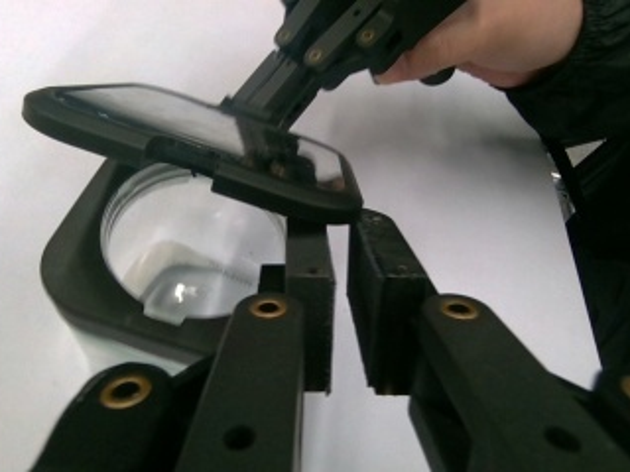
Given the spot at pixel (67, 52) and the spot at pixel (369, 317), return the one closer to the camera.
The spot at pixel (369, 317).

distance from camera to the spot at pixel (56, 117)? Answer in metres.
About 0.109 m.

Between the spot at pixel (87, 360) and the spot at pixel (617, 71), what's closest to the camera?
The spot at pixel (87, 360).

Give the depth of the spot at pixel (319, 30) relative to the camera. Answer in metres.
About 0.181 m.

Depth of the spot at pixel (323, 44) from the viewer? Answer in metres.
About 0.173 m.

